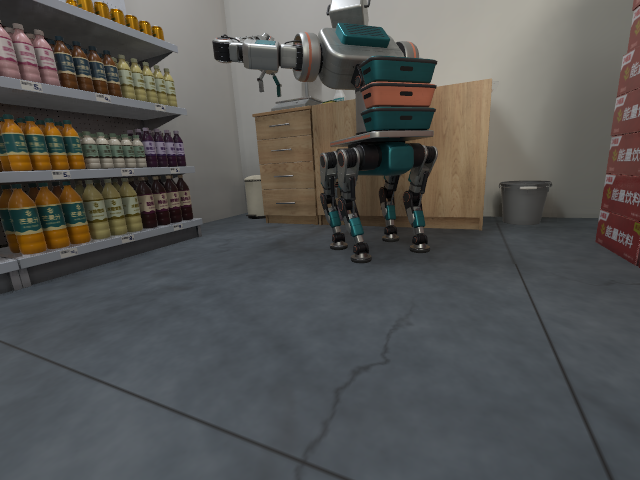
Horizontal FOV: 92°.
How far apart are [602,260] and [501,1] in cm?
180.2

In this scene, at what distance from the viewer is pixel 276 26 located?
2683 mm

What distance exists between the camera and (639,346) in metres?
0.696

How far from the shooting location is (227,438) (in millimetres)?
516

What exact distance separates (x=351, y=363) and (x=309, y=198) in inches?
68.67

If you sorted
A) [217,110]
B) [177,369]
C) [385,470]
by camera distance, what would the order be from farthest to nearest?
1. [217,110]
2. [177,369]
3. [385,470]

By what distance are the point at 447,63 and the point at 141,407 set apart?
259.4 cm

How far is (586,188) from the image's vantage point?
205.0cm

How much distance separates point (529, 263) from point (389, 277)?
23.45 inches

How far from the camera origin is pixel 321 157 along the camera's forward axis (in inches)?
59.87

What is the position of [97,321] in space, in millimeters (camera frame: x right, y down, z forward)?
(-694, 254, 966)

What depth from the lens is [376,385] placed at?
2.033 ft

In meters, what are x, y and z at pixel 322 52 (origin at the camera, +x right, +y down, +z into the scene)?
(0.012, -0.869, 1.434)

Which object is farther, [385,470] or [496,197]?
[496,197]

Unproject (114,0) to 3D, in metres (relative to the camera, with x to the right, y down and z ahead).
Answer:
(-1.287, -1.499, 1.938)

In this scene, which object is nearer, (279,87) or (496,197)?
(279,87)

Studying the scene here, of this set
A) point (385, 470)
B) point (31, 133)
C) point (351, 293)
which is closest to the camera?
point (385, 470)

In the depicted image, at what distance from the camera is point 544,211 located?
2177 mm

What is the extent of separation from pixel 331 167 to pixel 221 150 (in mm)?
1756

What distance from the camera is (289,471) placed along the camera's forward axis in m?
0.453

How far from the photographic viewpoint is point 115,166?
5.365ft

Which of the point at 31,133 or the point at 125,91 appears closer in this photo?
the point at 31,133

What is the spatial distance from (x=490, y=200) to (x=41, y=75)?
2688 millimetres
